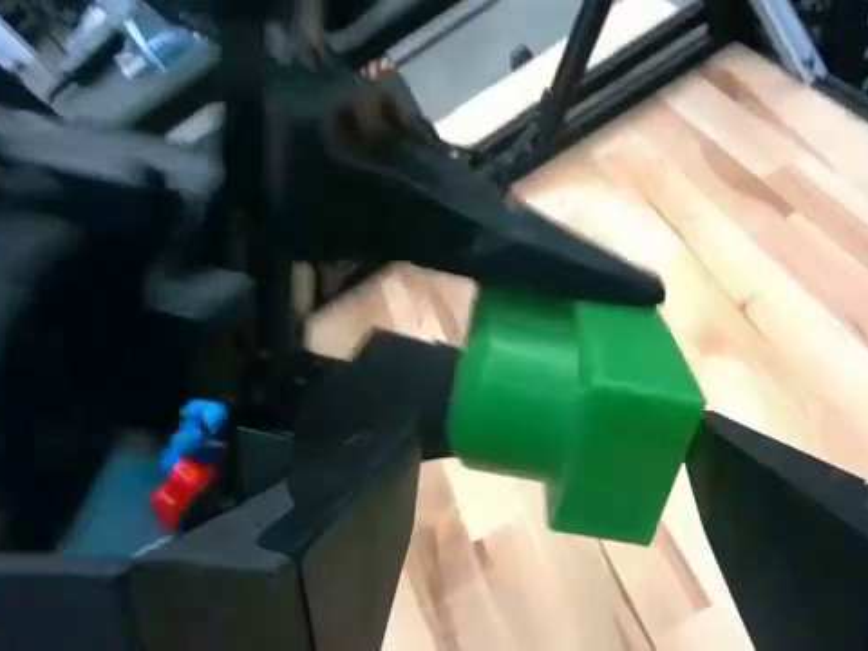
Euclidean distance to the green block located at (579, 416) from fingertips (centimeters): 1.7
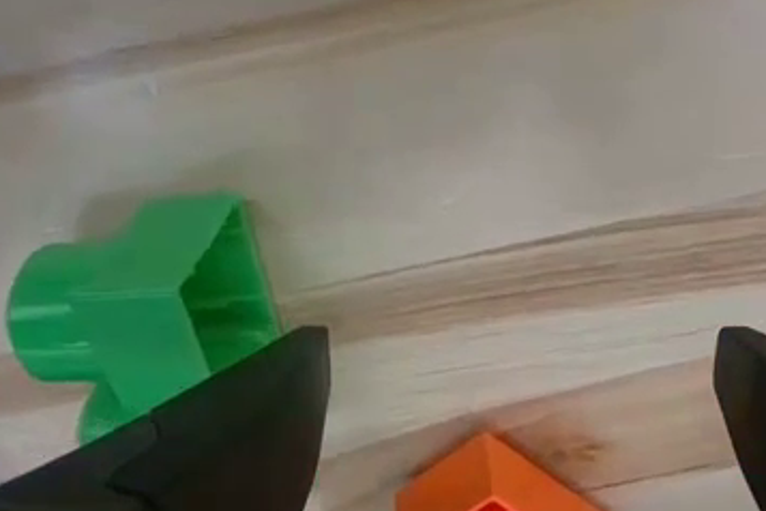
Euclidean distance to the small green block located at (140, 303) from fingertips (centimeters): 6.2
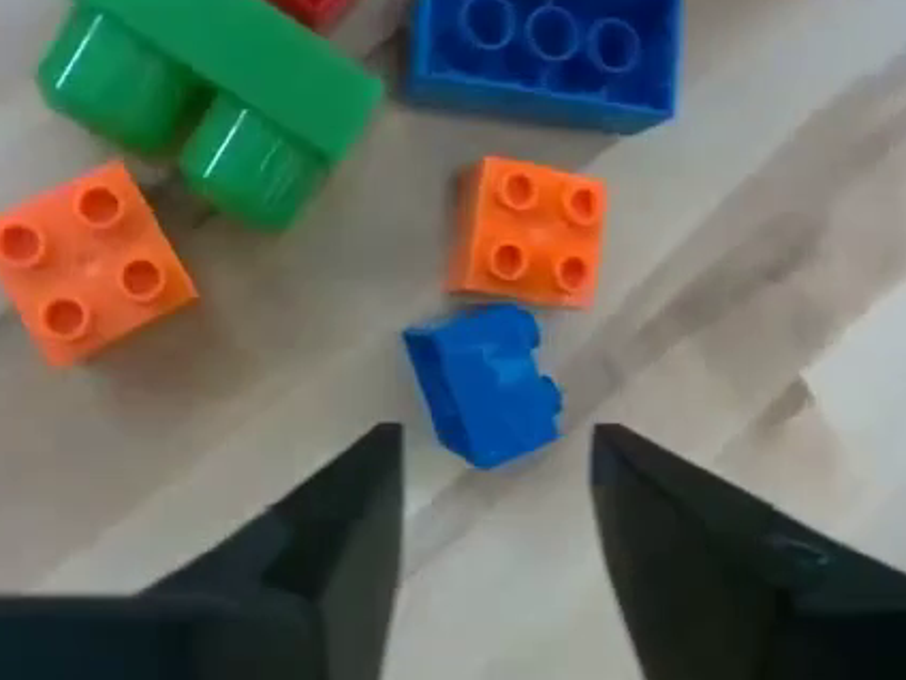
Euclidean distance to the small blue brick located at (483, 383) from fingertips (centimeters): 4.0
